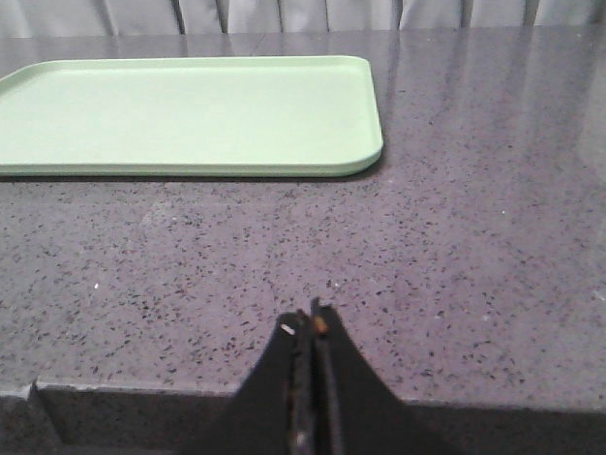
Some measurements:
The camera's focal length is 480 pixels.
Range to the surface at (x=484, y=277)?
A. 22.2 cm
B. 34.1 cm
A.
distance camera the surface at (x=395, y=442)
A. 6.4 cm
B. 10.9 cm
A.
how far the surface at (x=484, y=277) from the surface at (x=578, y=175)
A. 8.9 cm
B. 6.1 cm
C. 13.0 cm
C.
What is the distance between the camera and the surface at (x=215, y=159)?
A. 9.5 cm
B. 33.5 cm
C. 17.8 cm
B.
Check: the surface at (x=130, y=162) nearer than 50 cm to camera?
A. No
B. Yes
B.
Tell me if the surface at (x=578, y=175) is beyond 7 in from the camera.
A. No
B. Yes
B.
